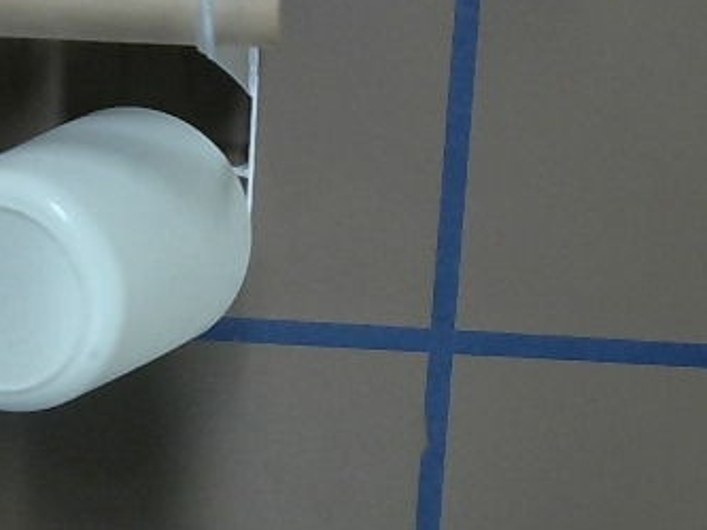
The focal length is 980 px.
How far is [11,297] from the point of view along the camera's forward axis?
224 mm

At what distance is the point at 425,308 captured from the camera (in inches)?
15.48

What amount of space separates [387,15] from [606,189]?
0.11m

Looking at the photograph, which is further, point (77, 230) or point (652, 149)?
point (652, 149)

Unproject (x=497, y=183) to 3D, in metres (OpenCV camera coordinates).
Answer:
(0.057, -0.033, 0.389)

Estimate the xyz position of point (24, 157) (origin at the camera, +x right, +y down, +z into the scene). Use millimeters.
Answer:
(-77, -25, 229)

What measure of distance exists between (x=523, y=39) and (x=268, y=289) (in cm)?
14.1

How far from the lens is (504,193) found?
1.279ft

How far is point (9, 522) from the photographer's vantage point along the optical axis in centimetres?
39.2

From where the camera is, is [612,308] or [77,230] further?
[612,308]

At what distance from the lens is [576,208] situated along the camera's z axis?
0.39 meters

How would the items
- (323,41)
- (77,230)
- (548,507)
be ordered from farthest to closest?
(548,507)
(323,41)
(77,230)

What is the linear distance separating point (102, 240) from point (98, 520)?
207 millimetres

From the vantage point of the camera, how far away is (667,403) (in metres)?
0.40

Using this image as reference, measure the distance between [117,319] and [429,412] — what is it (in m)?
0.20

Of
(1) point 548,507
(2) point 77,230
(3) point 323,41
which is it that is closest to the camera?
(2) point 77,230

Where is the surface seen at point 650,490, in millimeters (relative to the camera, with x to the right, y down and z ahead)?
(121, 92, 408)

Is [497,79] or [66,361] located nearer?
[66,361]

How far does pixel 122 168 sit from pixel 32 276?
0.04 meters

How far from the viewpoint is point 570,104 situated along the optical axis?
38.8cm

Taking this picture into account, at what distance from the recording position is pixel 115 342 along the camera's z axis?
0.742ft

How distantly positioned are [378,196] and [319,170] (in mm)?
26

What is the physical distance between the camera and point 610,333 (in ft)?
1.31
